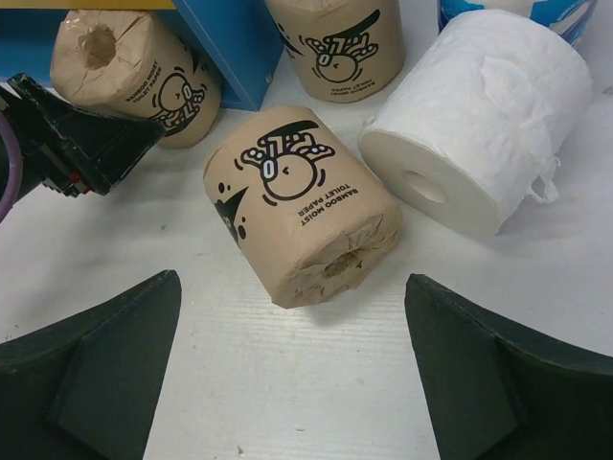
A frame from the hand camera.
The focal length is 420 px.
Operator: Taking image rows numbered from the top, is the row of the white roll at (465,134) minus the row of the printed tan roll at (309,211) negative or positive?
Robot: negative
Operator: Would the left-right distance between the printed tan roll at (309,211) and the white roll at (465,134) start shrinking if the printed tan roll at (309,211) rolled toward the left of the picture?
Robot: no
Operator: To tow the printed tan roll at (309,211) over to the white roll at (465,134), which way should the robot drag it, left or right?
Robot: right
